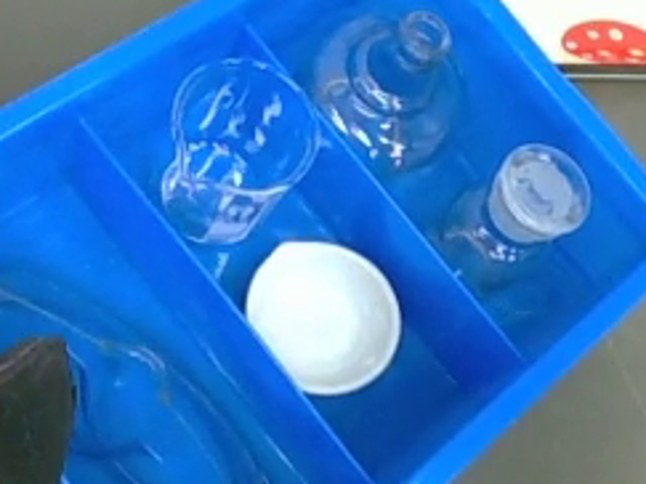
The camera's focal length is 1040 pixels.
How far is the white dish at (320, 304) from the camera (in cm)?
43.2
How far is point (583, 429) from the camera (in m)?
0.48
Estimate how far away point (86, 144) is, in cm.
40.0
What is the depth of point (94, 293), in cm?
42.9
